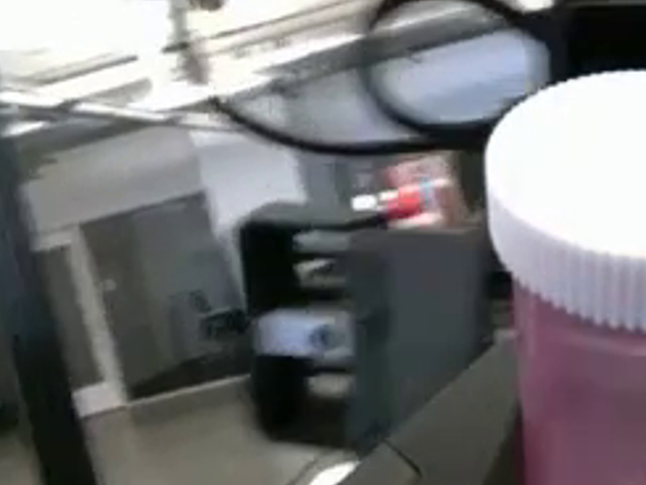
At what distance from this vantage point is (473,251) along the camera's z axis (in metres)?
0.167

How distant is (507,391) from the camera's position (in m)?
0.084

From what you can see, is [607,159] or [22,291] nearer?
[607,159]

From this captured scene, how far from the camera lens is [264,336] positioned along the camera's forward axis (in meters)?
0.208

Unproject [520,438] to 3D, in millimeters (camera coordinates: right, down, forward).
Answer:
(19, 19, 81)

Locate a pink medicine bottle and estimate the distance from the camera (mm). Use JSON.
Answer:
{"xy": [644, 401], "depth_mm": 66}

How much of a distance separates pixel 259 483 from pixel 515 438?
4.650 meters

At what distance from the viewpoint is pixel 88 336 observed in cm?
576.9

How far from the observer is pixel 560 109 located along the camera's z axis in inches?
2.80

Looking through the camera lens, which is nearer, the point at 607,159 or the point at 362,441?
the point at 607,159

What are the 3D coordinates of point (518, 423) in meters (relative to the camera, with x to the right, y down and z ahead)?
(0.019, 0.017, 0.080)

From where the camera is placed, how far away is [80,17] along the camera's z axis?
4909 mm

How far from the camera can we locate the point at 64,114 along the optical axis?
551.2 cm

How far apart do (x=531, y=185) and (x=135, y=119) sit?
18.776 ft

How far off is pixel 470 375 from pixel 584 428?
2.1 cm

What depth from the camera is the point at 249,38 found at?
500.0cm

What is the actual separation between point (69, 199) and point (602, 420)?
5.904m
